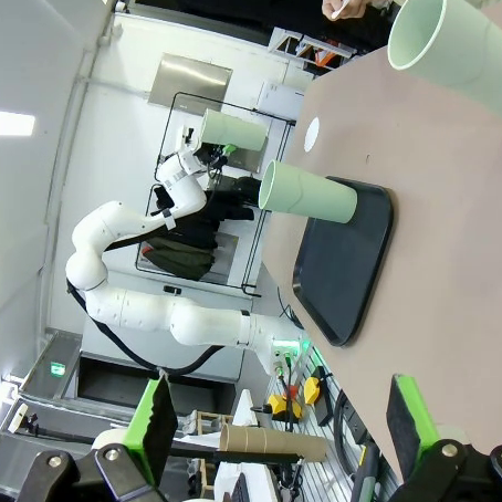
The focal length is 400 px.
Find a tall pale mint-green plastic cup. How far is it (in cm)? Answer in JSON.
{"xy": [294, 190], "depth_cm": 63.5}
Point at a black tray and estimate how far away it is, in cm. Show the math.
Position in the image: (338, 262)
Edges: (317, 324), (364, 183)
Size in the image = sqrt((364 - 317)**2 + (324 - 183)**2) = 149 px
True size ~ 26.5 cm
Depth = focal length * true size / size in the image = 400 * 26.5 / 149 = 71.1 cm
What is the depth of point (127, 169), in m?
4.157
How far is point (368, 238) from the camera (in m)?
0.614
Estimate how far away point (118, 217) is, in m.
1.098
